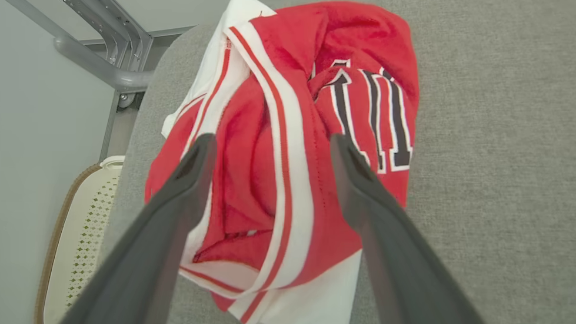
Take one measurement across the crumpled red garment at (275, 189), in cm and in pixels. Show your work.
Physical span ≈ 20.5 cm
Edge pixels: (224, 312), (354, 2)
Span in pixels = √((354 - 224)² + (312 - 2)²) = 336 px
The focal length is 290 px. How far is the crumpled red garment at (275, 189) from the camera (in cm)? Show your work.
Depth = focal length × physical span / span in pixels = 290 × 20.5 / 336 = 17.7 cm
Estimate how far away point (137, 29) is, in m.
0.697
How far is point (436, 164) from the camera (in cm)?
16.0
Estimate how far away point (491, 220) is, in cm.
14.1
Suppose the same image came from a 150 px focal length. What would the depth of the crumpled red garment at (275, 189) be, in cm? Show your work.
Depth = focal length × physical span / span in pixels = 150 × 20.5 / 336 = 9.2 cm
